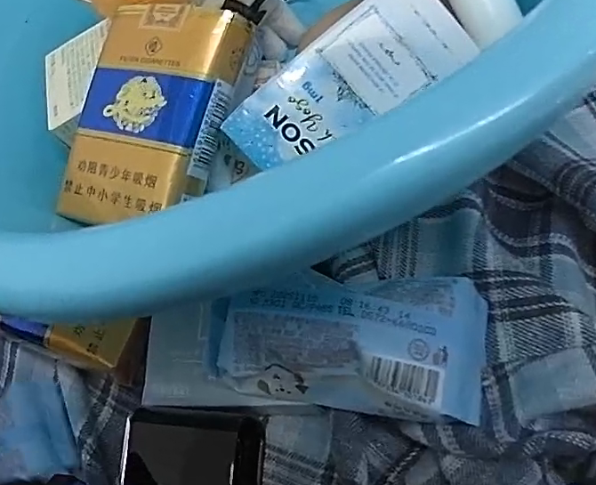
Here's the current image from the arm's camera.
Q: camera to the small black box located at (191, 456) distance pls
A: The small black box located at (191, 456) appears at a camera distance of 6 inches.
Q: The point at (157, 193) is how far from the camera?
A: Looking through the camera, the point at (157, 193) is about 6 inches away.
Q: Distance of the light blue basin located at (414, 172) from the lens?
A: The photo places the light blue basin located at (414, 172) at a depth of 3 inches.
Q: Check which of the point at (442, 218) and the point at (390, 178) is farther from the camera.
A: From the camera's viewpoint, the farther of the point at (442, 218) and the point at (390, 178) is the point at (442, 218).
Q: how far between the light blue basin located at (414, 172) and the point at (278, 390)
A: The vector from the light blue basin located at (414, 172) to the point at (278, 390) has a length of 3 inches.
